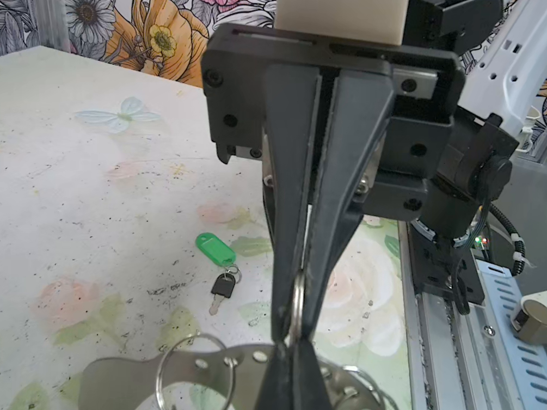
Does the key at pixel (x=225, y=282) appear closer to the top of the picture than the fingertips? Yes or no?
Yes.
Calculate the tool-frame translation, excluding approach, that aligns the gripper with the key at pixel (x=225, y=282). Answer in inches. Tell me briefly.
It's 2.5 in left and 6.3 in down.
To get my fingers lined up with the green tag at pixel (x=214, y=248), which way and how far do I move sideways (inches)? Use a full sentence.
Compared with the fingertips, the green tag at pixel (x=214, y=248) sits off to the side by 3.2 in left.
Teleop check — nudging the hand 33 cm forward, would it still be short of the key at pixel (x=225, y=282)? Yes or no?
no
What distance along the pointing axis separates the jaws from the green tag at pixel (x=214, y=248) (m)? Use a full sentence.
Projected onto the approach axis, the distance from the fingertips to the green tag at pixel (x=214, y=248) comes to 0.229 m.
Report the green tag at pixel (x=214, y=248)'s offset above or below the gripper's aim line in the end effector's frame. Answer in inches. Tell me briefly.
Move the gripper 6.1 in down.
